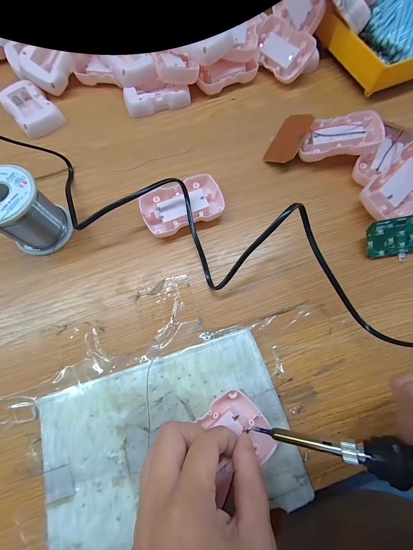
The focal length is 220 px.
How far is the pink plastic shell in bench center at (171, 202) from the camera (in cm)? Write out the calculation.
Edge pixels: (142, 219), (221, 190)
Real size ≈ 9.4 cm
Size in the image = √((221 − 142)² + (219 − 190)²) = 84 px
Distance = focal length × real size ÷ size in the image = 220 × 9.4 ÷ 84 = 24.6 cm
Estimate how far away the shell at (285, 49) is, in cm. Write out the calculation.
Edge pixels: (283, 18), (284, 84)
Real size ≈ 9.2 cm
Size in the image = √((284 − 283)² + (84 − 18)²) = 66 px
Distance = focal length × real size ÷ size in the image = 220 × 9.2 ÷ 66 = 30.7 cm
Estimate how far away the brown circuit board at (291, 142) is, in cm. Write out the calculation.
Edge pixels: (302, 114), (275, 163)
Real size ≈ 7.0 cm
Size in the image = √((302 − 275)² + (163 − 114)²) = 56 px
Distance = focal length × real size ÷ size in the image = 220 × 7.0 ÷ 56 = 27.5 cm
